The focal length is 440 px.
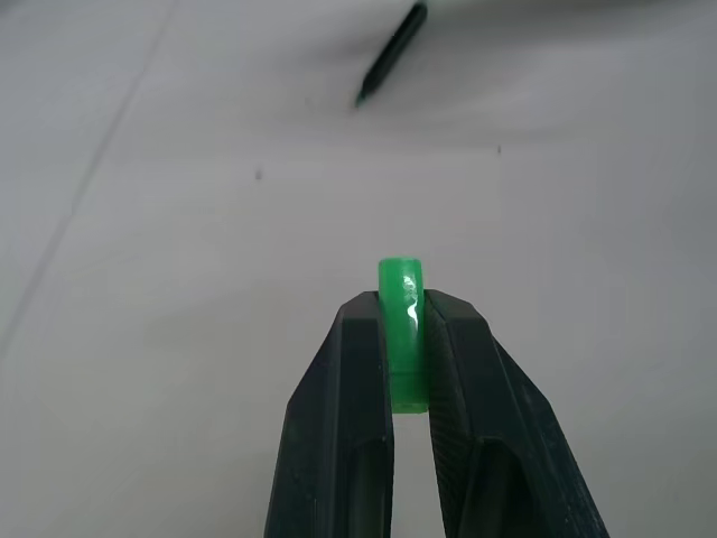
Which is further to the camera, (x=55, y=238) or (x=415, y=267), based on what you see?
(x=55, y=238)

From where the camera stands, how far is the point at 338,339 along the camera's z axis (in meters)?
0.075

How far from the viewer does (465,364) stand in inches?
2.69

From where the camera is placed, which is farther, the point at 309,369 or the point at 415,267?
the point at 415,267

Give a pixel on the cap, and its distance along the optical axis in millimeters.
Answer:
(401, 321), 90 millimeters

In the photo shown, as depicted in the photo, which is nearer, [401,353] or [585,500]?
[585,500]

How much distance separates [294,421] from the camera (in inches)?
2.55

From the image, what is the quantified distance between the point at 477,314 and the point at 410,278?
1.9cm

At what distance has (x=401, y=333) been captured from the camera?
0.089 meters

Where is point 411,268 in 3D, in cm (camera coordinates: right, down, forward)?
(1.1, -0.1, 9.5)

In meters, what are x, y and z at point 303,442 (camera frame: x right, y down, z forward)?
(-0.008, 0.024, 0.062)

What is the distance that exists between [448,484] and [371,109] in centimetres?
22.1

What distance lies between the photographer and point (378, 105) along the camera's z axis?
25.2 cm

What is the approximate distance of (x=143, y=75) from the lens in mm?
326

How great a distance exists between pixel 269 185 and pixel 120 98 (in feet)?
0.551

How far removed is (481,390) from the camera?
6.5 cm

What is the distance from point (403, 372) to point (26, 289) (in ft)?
0.748

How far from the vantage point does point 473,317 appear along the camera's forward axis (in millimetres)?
78
